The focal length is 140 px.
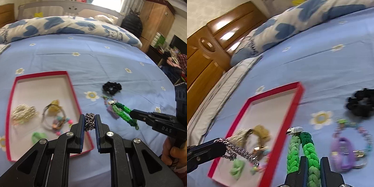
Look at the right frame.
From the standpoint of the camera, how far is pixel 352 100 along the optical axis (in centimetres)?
22.8

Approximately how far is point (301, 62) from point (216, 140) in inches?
16.61

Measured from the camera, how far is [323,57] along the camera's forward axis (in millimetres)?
457

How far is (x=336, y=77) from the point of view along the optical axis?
331mm

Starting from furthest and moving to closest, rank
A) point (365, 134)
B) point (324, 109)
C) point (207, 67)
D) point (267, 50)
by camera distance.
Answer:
point (207, 67), point (267, 50), point (324, 109), point (365, 134)

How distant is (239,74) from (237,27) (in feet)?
2.815

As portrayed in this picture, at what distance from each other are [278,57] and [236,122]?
16.30 inches

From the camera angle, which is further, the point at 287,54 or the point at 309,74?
the point at 287,54

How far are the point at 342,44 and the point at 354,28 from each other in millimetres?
155

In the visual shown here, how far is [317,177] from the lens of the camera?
106 mm

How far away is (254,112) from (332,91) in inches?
9.83

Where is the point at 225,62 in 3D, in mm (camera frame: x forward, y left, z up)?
(1235, 511, 301)

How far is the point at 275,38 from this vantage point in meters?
0.947

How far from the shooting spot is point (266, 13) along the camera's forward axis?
171.9 cm

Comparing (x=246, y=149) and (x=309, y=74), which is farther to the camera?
(x=309, y=74)

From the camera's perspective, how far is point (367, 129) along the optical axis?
0.184 m

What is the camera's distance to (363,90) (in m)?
0.227

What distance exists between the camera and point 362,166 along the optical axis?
14.7 centimetres

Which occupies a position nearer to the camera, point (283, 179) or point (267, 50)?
point (283, 179)

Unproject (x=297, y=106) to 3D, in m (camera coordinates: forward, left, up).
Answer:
(0.333, -0.039, -0.031)

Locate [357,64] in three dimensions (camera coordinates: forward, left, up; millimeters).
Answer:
(323, -187, 82)

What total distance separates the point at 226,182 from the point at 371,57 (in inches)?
18.99

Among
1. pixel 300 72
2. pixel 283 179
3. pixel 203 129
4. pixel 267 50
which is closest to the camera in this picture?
pixel 283 179
